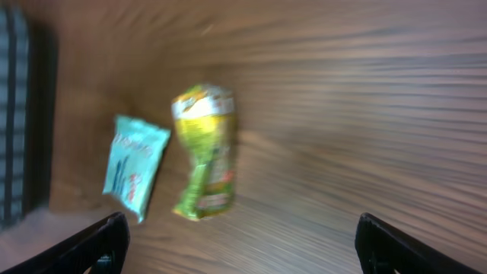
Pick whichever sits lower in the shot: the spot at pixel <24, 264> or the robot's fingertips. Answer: In the shot, the spot at pixel <24, 264> appears lower than the robot's fingertips.
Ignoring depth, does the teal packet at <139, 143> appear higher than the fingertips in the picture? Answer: Yes.
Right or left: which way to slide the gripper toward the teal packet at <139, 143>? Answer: Confirmed: left.
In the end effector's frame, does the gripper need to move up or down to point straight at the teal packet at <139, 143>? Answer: Move the gripper down.
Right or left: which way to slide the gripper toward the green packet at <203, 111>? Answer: Confirmed: left.
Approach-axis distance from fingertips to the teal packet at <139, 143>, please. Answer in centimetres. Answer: 20.7 cm or so.
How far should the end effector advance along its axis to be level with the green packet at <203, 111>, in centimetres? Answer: 14.8 cm forward.
